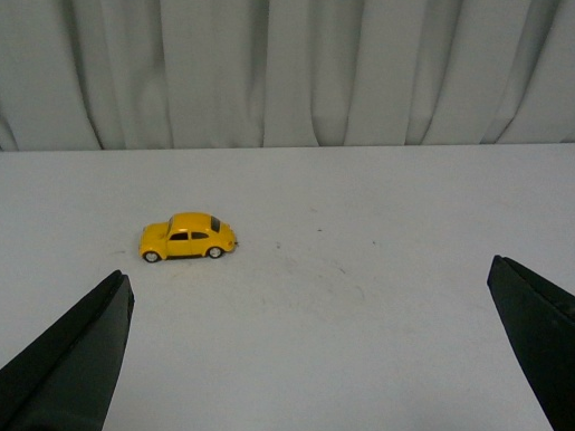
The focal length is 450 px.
> How wide should I open the fingers to get around the toy at pixel column 191, row 235? Tell me briefly.
The physical width of the toy at pixel column 191, row 235 comes out to 4.9 centimetres.
> Give me the longest visible dimension of the toy at pixel column 191, row 235. Tell me briefly.
Lengthwise, the toy at pixel column 191, row 235 comes in at around 10.2 centimetres.
